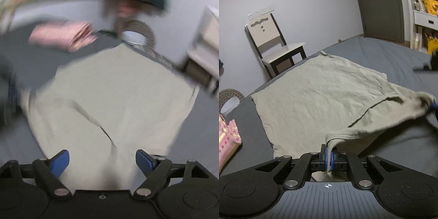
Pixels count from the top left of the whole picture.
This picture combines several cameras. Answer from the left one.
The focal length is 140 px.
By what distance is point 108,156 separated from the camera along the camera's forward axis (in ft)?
0.927

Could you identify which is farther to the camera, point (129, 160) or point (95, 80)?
point (95, 80)

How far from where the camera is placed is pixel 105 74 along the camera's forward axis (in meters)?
0.448

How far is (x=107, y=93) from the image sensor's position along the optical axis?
1.306 feet

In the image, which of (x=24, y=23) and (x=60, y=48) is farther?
(x=24, y=23)

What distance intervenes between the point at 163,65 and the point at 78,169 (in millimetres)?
515

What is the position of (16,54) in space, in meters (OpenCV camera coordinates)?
(-0.416, -0.258, 0.503)

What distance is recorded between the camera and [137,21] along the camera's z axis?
56.30 inches

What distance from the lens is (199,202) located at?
43 mm

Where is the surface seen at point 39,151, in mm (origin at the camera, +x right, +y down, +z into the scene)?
(-148, 87, 264)

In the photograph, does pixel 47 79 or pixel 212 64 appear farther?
pixel 212 64

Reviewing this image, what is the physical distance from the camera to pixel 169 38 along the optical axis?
1.403 meters

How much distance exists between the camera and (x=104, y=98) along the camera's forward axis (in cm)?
38.1

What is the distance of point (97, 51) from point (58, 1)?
0.807 m

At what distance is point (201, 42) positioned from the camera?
46.72 inches

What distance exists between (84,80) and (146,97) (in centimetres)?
19.1

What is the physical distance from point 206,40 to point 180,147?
4.851ft
